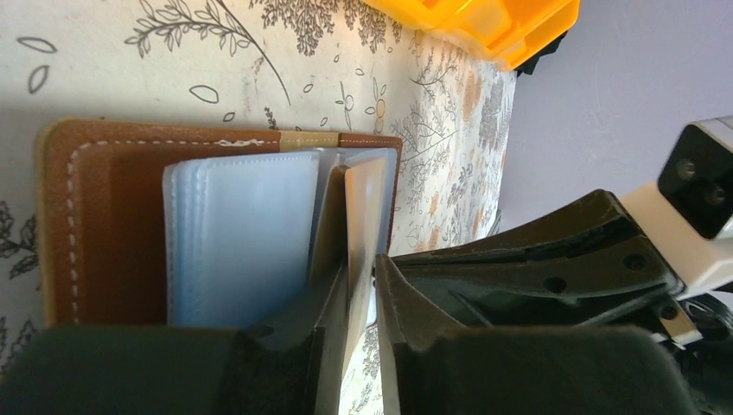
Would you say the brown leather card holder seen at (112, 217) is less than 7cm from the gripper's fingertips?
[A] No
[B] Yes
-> A
